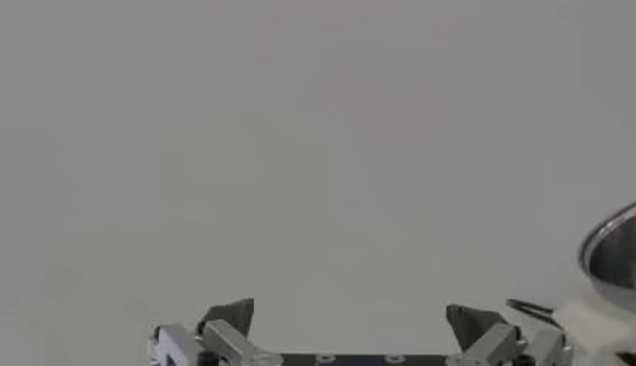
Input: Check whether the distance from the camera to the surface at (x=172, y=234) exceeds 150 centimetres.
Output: no
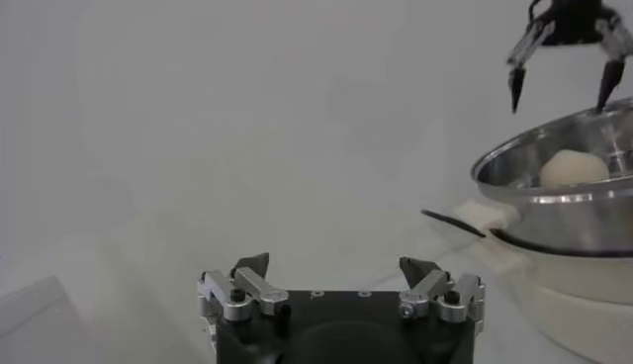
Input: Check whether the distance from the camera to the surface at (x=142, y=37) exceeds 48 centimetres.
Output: yes
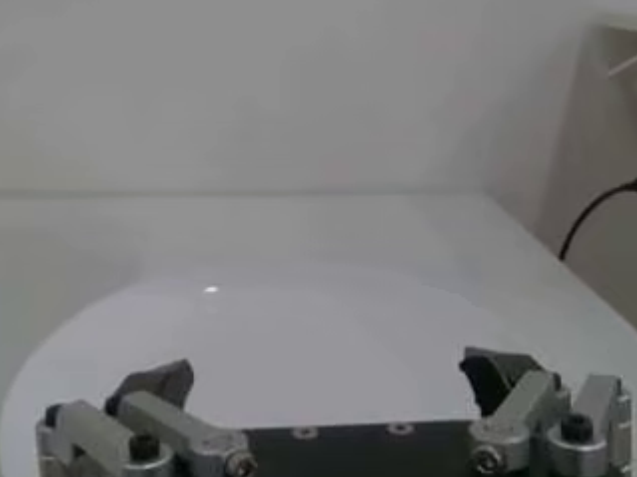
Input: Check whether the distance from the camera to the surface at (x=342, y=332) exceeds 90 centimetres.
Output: no
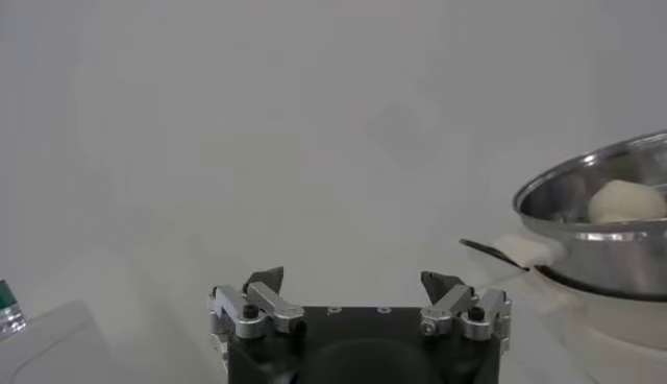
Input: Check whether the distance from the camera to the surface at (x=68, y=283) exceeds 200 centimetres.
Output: no
